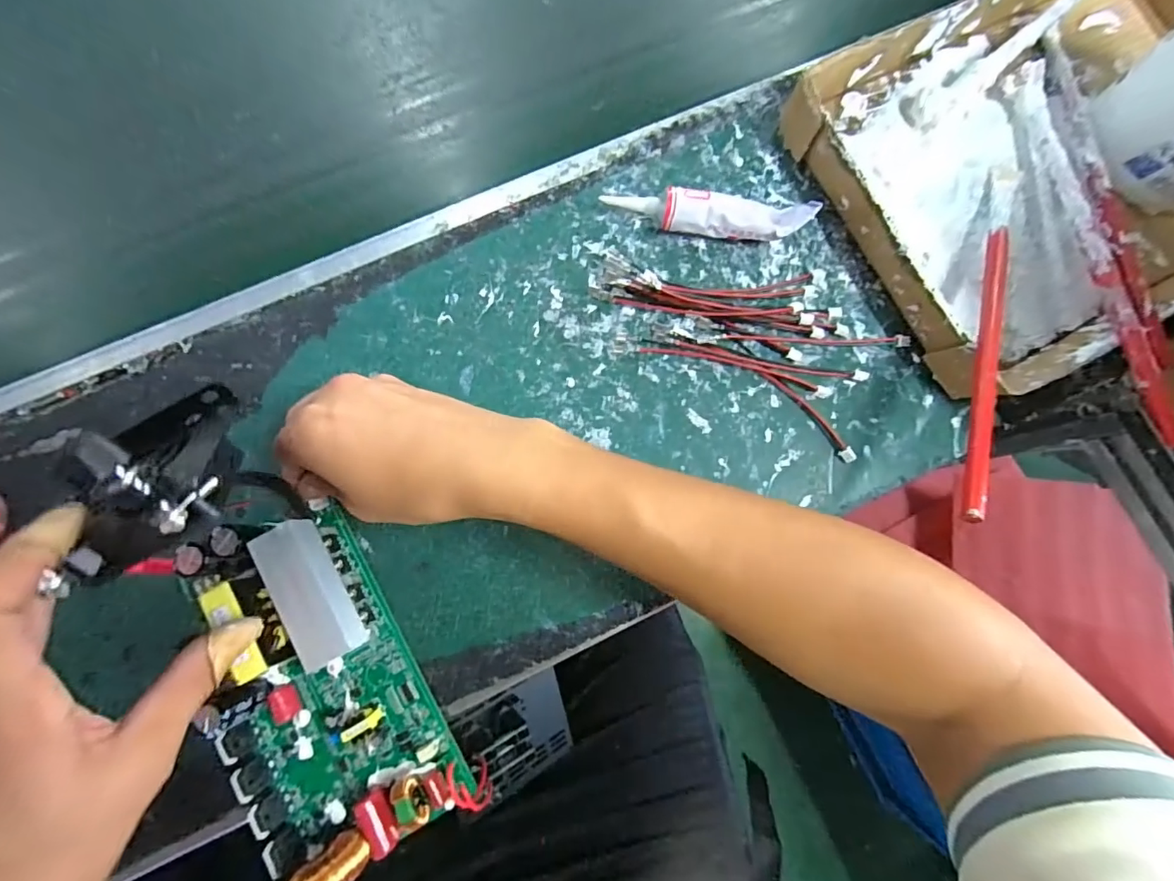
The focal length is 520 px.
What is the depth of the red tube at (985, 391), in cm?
28.5
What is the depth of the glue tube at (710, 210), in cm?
33.0
